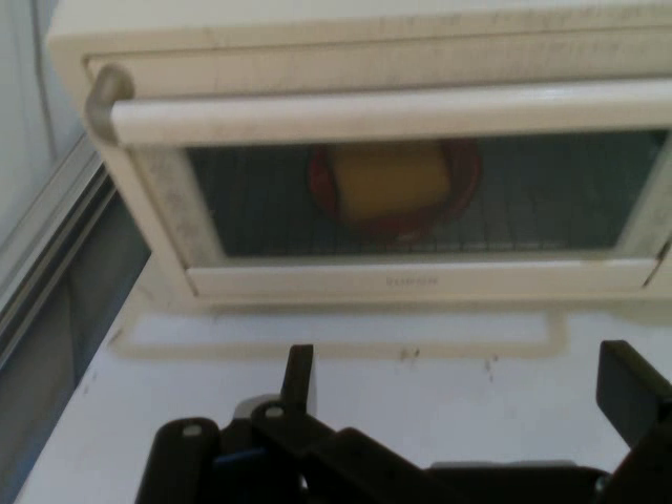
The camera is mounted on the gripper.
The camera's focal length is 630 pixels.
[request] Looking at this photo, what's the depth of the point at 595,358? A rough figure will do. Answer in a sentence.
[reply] Looking through the camera, the point at 595,358 is about 555 mm away.
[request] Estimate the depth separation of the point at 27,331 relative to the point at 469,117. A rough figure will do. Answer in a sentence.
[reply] From the camera, the point at 27,331 is more distant than the point at 469,117 by 316 mm.
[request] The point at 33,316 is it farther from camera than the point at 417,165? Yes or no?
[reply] yes
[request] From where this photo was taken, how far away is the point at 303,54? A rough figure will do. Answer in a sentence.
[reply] Looking through the camera, the point at 303,54 is about 367 mm away.
